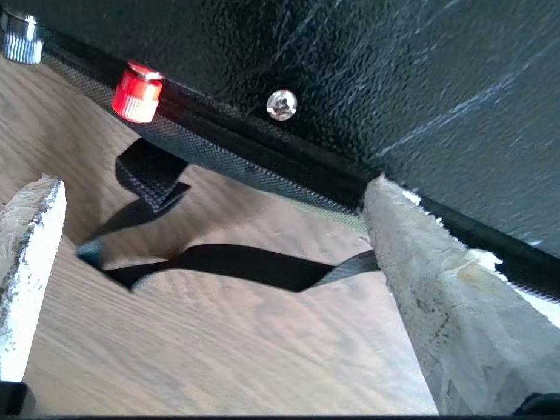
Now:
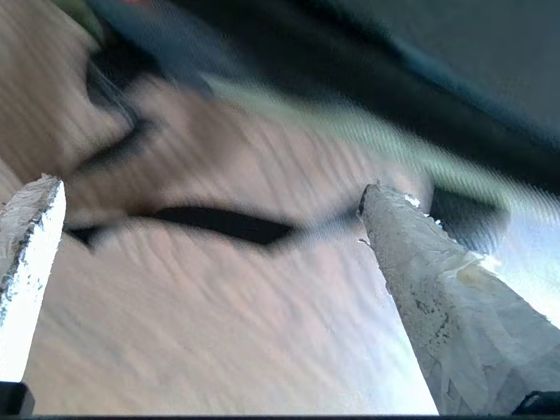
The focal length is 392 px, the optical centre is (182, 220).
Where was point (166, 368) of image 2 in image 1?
[224, 401]
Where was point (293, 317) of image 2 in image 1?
[345, 348]
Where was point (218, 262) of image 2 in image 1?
[266, 299]
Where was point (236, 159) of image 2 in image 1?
[274, 205]
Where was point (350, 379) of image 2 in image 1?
[410, 406]
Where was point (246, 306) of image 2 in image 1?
[297, 339]
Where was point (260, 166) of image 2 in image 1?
[298, 209]
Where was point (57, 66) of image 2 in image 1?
[105, 138]
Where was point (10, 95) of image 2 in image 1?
[66, 166]
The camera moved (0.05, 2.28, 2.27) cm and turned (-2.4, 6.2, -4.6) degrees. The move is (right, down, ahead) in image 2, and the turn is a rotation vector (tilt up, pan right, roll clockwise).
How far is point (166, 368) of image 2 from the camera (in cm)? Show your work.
Same point in image 1: (224, 401)
Lens distortion: small
Corrected for the turn = (224, 401) rotated by (2.4, -6.2, 4.6) degrees = (167, 382)
Shift in y = 382 - 368 = 14 px
Pixels from centre = 382 - 220 = 162 px
Depth = (focal length · move down - pixels from centre · move ahead) / shift = (392 · 2.28 - 162 · 2.27) / 14 = (893.76 - 367.74) / 14 = 526.02 / 14 = 37.6 cm
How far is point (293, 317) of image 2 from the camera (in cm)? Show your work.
Same point in image 1: (345, 348)
Lens distortion: small
Corrected for the turn = (345, 348) rotated by (2.4, -6.2, 4.6) degrees = (286, 336)
Shift in y = 336 - 317 = 19 px
Pixels from centre = 336 - 220 = 116 px
Depth = (focal length · move down - pixels from centre · move ahead) / shift = (392 · 2.28 - 116 · 2.27) / 19 = (893.76 - 263.32) / 19 = 630.44 / 19 = 33.2 cm
